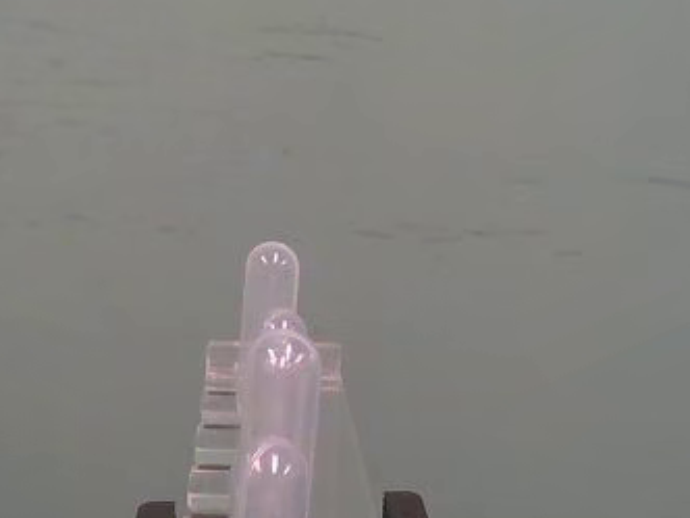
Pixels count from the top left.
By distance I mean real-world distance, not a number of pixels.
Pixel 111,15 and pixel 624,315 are 43 cm apart.
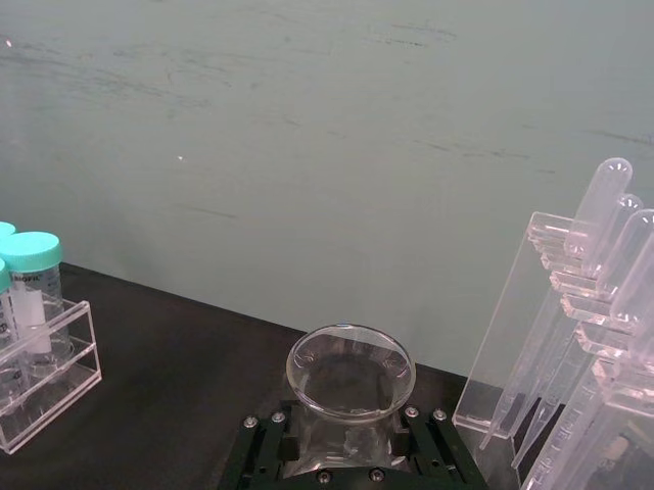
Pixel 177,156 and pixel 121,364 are 42 cm apart.
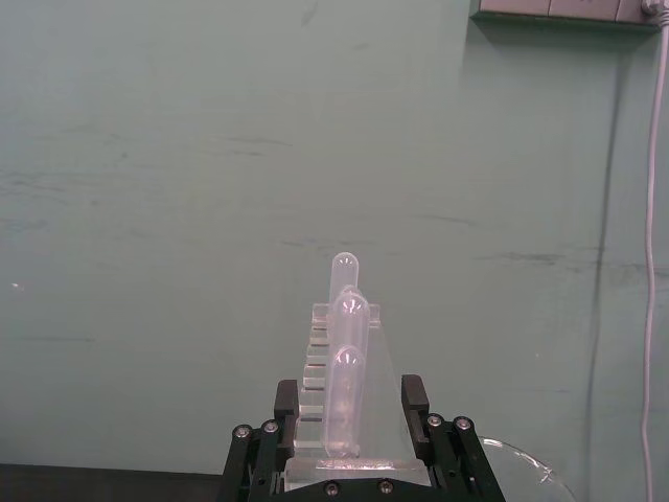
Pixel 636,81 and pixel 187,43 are 60 cm apart.
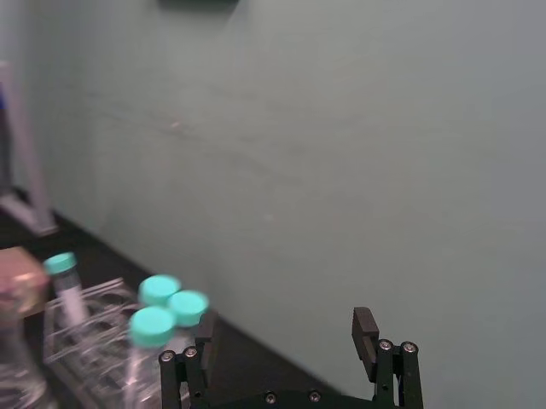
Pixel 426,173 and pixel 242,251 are 41 cm apart.
